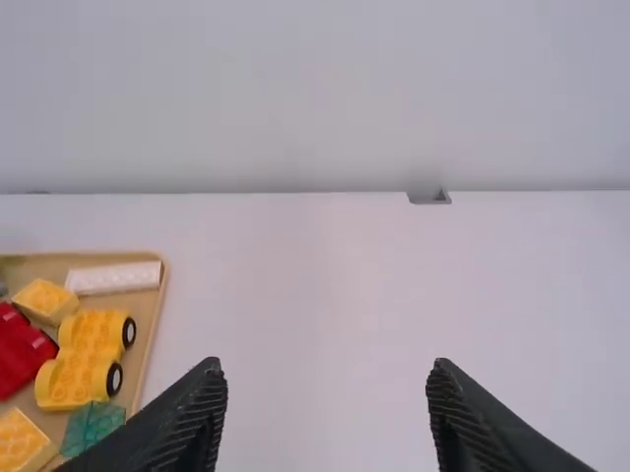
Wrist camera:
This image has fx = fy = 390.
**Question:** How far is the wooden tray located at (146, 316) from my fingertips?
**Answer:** Around 36.1cm.

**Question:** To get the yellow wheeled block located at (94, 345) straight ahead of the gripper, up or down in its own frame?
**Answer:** Down.

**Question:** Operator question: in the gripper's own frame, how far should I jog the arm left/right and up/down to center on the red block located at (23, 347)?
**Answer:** 26.9cm left / 16.4cm down.

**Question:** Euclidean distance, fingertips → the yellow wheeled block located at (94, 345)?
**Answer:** Around 33.4cm.

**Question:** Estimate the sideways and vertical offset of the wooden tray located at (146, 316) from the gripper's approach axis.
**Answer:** 18.6cm left / 17.6cm down.

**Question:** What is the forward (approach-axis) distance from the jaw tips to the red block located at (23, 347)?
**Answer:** Around 19.3cm.

